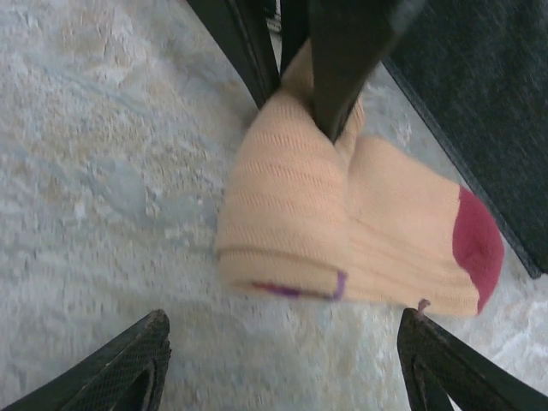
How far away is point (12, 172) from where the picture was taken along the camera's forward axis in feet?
0.321

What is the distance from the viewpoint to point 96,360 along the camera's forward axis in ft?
0.213

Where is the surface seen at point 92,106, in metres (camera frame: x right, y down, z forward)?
(-0.066, -0.036, 0.119)

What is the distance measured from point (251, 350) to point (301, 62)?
0.102 m

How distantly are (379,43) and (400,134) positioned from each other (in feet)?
0.583

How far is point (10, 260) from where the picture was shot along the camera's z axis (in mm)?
90

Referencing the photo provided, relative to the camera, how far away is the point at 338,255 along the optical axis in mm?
103

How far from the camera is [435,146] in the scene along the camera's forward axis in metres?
0.251

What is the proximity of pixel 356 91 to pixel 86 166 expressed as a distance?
0.290 ft

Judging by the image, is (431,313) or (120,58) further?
(431,313)

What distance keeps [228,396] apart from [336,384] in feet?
0.151

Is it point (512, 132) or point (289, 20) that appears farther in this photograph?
point (512, 132)

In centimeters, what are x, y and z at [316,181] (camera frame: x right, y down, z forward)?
(1.2, -0.8, 10.6)

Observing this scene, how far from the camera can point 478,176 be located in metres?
0.251

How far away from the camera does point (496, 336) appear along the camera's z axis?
20.1cm

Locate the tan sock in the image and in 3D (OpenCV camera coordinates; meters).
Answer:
[291, 215], at (0.004, 0.003, 0.099)

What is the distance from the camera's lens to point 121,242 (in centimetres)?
10.7

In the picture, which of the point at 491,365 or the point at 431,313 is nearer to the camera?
the point at 491,365
